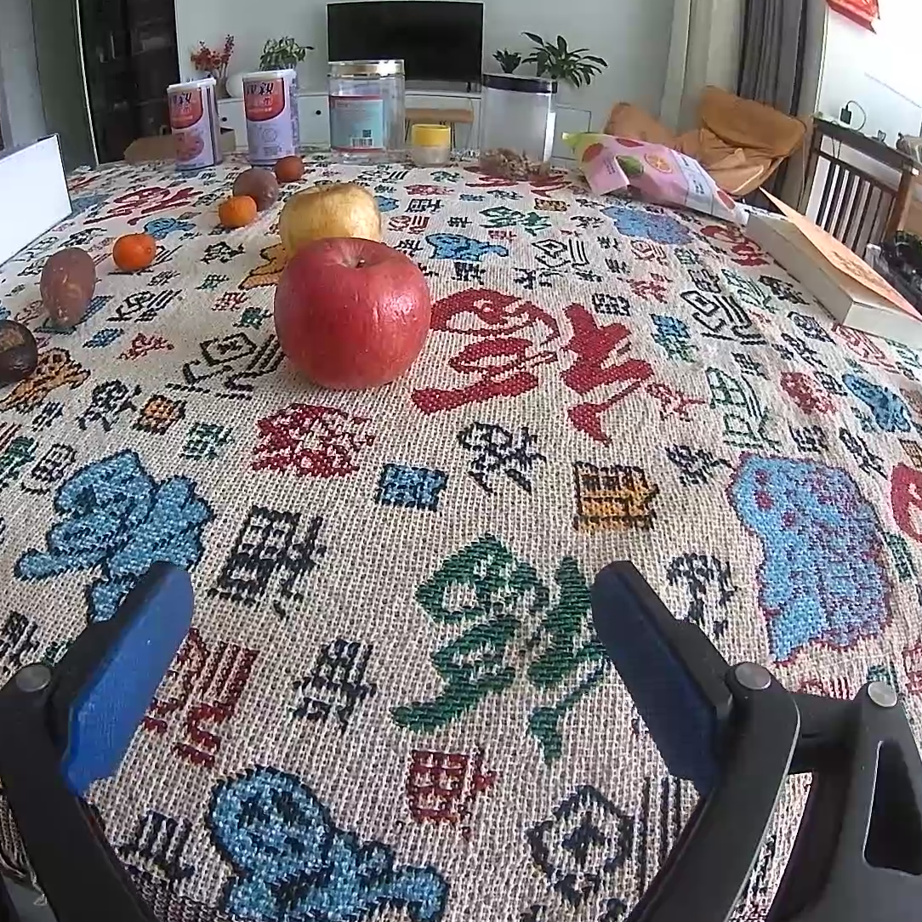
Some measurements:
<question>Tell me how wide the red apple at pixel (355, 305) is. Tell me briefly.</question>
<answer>I'd say 6 cm.</answer>
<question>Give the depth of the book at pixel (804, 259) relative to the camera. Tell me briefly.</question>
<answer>It's about 34 cm away.</answer>
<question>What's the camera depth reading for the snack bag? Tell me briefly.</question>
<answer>About 44 cm.</answer>
